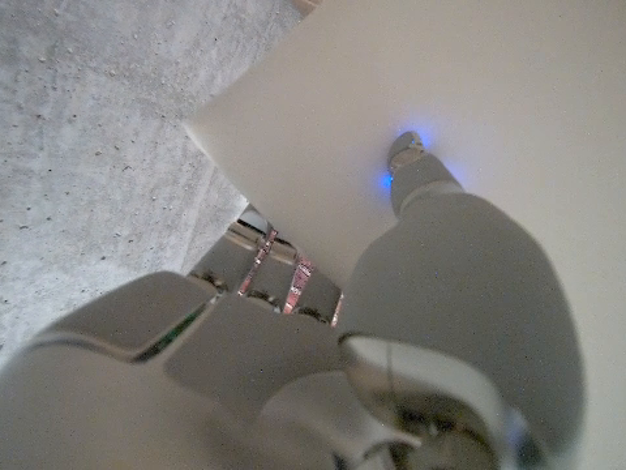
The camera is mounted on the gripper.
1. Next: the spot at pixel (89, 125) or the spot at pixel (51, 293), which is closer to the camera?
spot at pixel (89, 125)
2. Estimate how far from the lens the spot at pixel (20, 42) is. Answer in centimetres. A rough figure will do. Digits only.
36
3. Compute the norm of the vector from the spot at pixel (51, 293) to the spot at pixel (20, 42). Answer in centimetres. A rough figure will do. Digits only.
38
